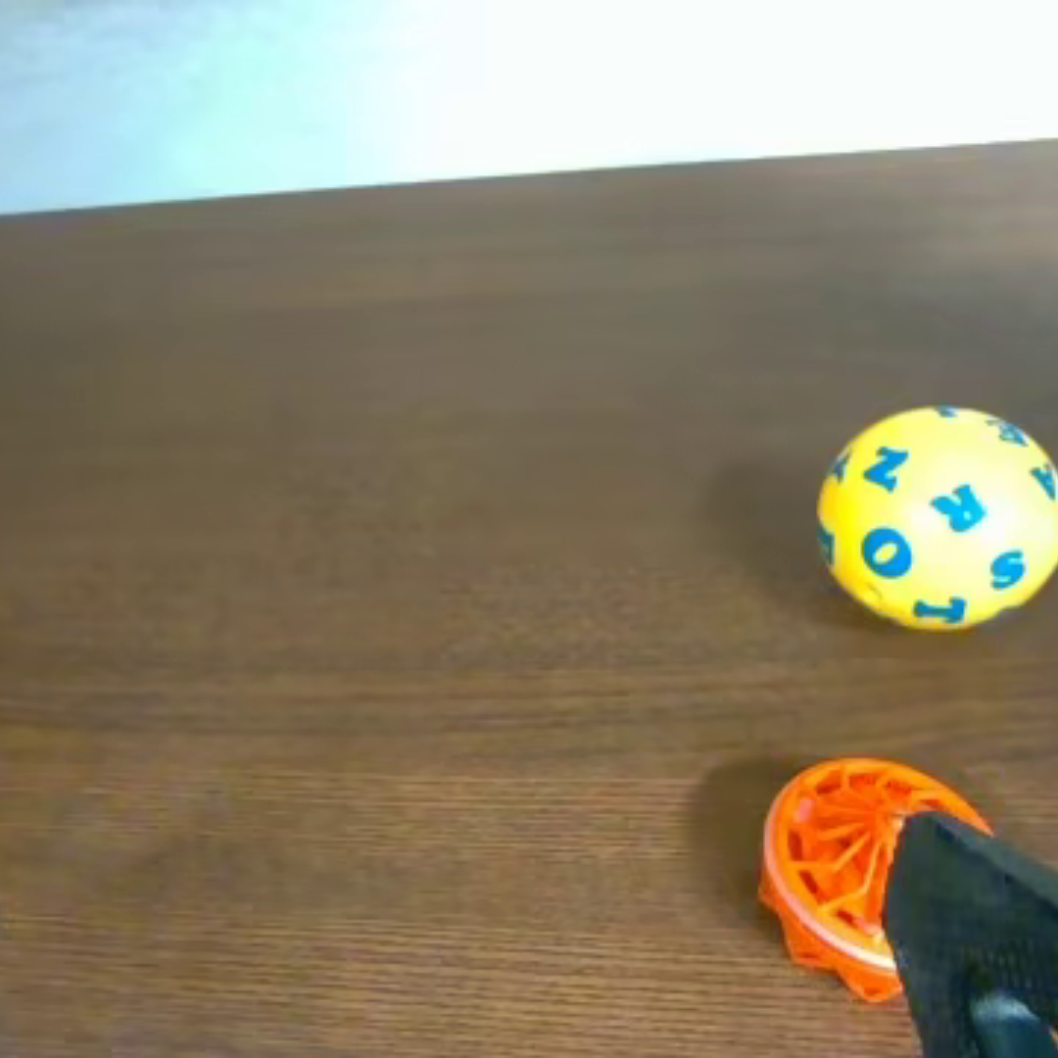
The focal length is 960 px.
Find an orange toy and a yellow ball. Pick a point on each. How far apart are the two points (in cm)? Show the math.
Orange toy: pixel (847, 797), depth ≈ 22.7 cm
Yellow ball: pixel (941, 495), depth ≈ 25.3 cm
Offset across the image ≈ 8.2 cm
Depth offset = 25.3 − 22.7 = 2.6 cm
Distance = √(offset across the image² + depth offset²) = √(8.2² + 2.6²) = 8.6 cm
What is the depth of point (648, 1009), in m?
0.218
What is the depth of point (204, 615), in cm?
33.1
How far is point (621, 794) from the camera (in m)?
0.260
